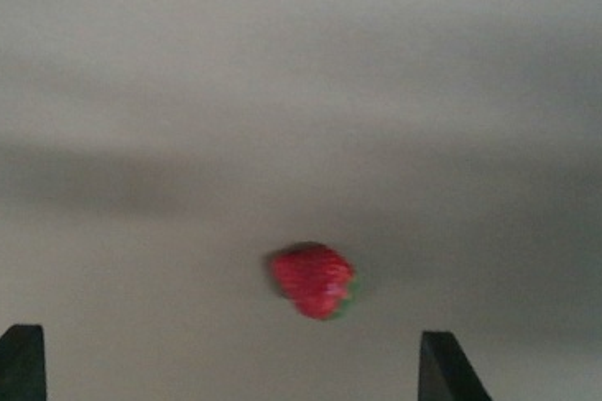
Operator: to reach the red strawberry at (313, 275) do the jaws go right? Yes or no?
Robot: yes
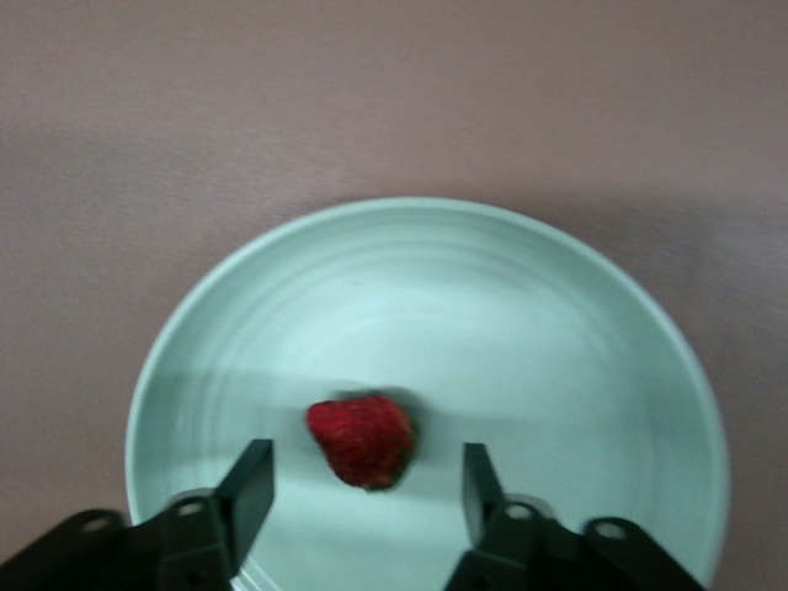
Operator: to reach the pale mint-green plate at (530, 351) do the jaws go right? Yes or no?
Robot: yes
